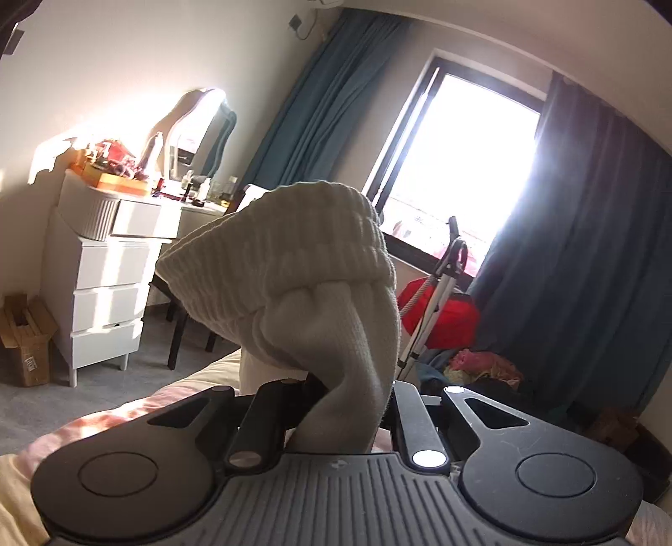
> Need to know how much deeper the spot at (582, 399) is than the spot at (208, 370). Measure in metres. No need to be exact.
0.9 m
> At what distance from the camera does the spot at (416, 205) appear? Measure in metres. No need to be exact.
1.9 m
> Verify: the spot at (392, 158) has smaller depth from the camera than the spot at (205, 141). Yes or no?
no
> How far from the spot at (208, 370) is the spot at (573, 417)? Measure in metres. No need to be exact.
2.0 m
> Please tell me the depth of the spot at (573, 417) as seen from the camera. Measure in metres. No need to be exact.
1.4 m
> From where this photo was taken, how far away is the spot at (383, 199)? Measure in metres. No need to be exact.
1.9 m
